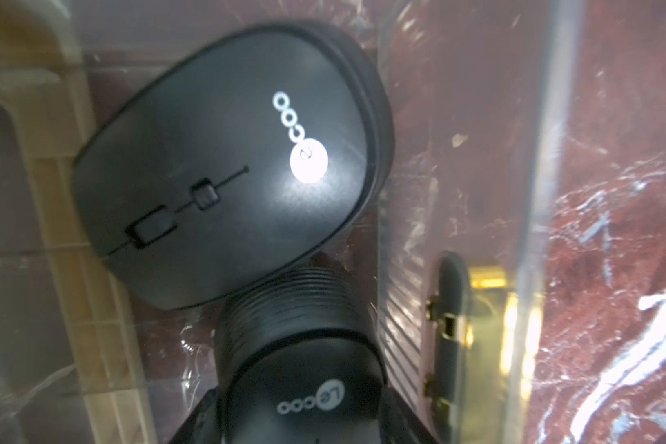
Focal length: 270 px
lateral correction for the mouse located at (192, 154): left
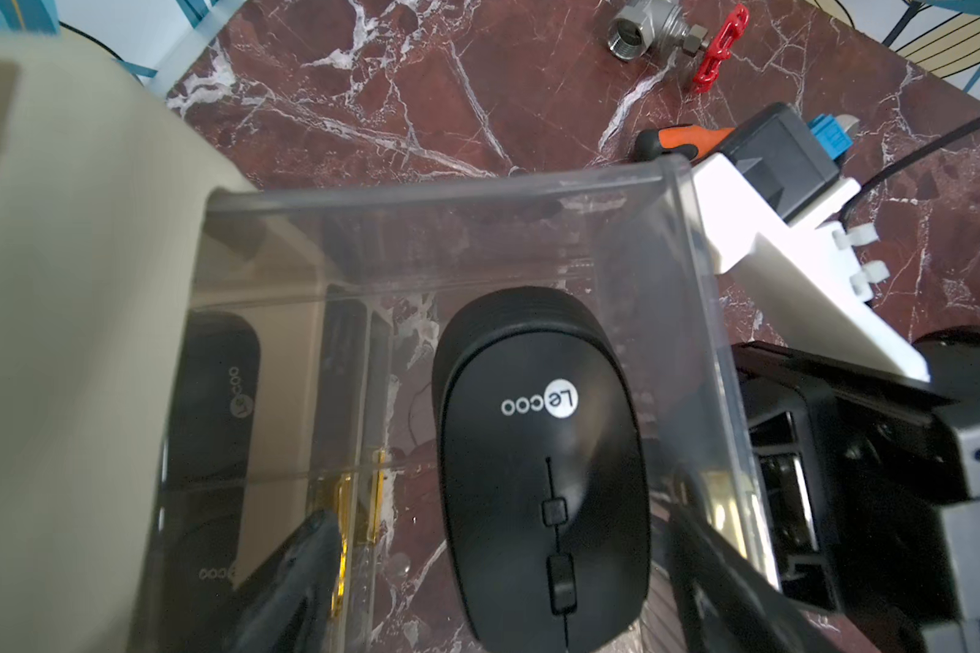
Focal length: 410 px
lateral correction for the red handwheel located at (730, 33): right
